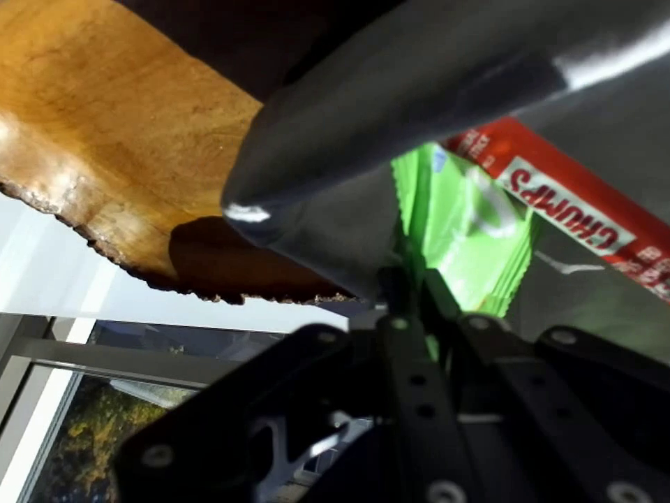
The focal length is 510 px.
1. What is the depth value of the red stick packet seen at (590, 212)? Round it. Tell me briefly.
I'd say 16 centimeters.
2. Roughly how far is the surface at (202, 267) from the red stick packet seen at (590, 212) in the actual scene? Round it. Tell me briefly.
~29 centimeters
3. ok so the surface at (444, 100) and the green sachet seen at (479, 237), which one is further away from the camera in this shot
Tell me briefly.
The green sachet seen at (479, 237) sits farther back.
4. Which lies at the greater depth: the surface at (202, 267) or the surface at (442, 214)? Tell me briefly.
The surface at (202, 267), by depth.
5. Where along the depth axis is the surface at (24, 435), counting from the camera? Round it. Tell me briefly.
118 centimeters.
